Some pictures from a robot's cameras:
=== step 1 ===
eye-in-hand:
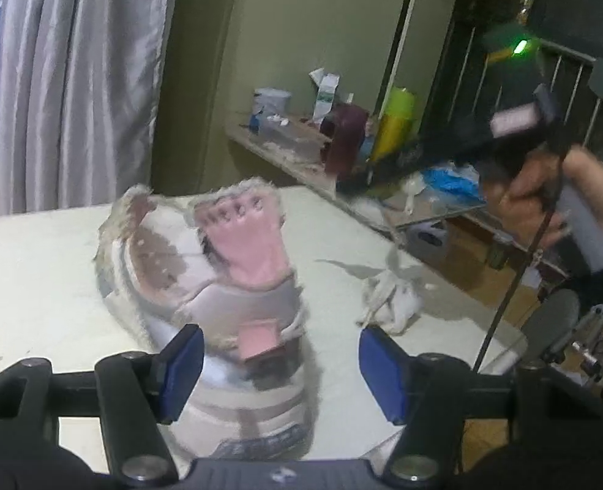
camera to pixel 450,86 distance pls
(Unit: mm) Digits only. 2075
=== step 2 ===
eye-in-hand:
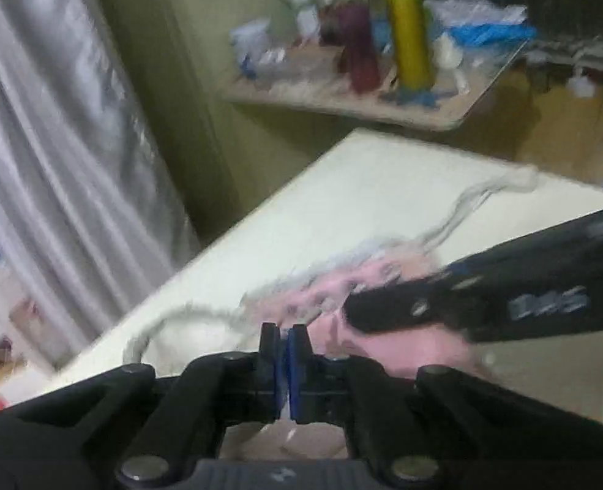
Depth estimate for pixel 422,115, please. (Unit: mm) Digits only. 703
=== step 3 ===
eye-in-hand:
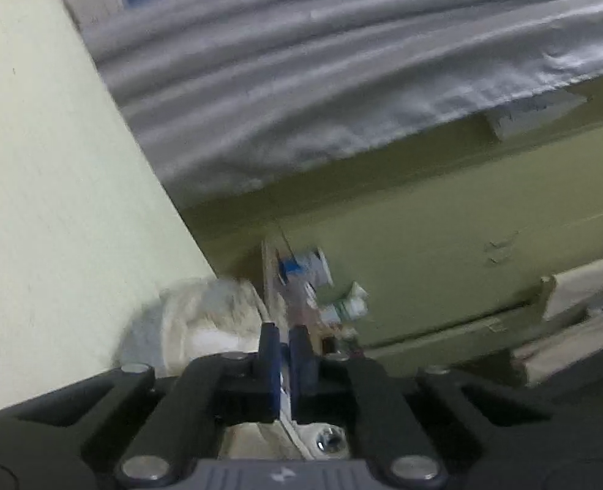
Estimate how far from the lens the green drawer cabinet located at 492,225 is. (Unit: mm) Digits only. 1191
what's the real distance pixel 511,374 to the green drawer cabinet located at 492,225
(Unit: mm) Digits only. 1166
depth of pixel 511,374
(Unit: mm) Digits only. 1996
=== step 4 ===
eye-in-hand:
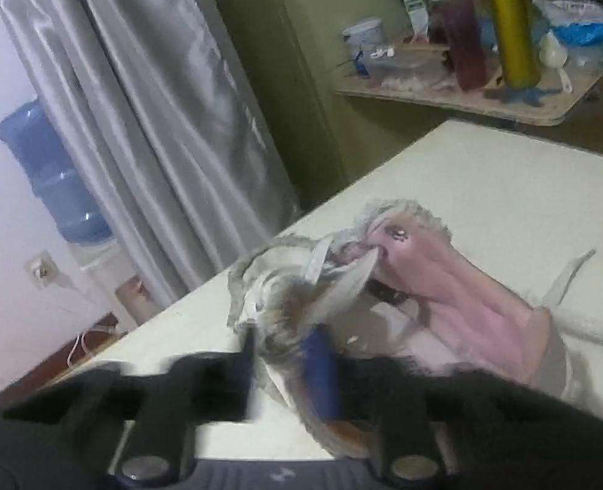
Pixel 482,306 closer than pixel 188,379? Nope.
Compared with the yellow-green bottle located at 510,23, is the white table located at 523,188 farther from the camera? Nope.
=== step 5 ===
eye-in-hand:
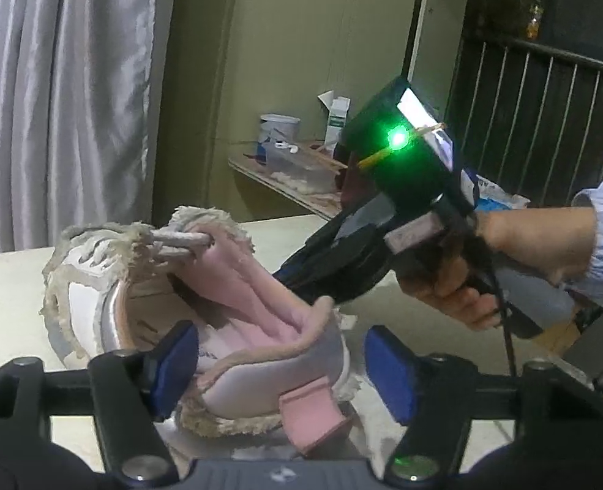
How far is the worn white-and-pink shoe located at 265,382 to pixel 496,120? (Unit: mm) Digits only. 2081
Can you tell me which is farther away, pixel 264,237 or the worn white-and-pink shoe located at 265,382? pixel 264,237
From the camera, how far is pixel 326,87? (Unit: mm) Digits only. 1240
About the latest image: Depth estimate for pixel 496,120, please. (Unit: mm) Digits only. 1913
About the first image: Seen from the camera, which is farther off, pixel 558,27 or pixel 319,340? pixel 558,27
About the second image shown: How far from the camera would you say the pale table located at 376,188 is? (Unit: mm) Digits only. 421
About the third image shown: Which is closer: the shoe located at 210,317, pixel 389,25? shoe located at 210,317
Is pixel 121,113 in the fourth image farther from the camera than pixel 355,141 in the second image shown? Yep.
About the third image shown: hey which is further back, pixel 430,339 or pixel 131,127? pixel 430,339
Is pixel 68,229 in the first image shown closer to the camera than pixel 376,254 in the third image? Yep.
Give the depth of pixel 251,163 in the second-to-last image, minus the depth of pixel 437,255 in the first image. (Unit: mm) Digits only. -1075
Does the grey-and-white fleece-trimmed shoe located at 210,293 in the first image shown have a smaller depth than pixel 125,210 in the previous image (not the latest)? Yep.
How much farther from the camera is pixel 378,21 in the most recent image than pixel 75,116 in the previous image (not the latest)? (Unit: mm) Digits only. 436
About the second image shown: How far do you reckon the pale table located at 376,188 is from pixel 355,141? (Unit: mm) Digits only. 99
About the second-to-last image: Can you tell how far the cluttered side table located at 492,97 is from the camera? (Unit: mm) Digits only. 729
